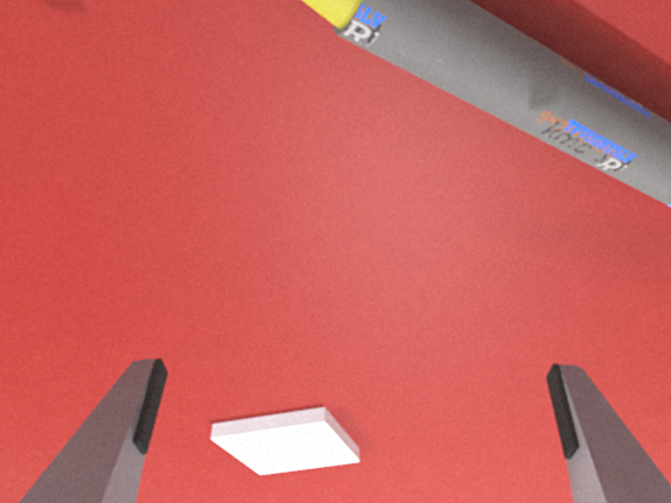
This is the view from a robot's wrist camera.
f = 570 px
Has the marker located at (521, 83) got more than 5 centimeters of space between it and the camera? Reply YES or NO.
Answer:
YES
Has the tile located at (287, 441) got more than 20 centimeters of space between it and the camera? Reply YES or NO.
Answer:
YES
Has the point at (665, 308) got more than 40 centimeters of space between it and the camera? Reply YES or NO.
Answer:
NO
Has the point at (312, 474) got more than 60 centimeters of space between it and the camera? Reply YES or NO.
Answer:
NO
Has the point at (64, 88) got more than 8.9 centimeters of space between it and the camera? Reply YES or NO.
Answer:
YES
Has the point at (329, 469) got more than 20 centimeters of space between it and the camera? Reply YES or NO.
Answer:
YES
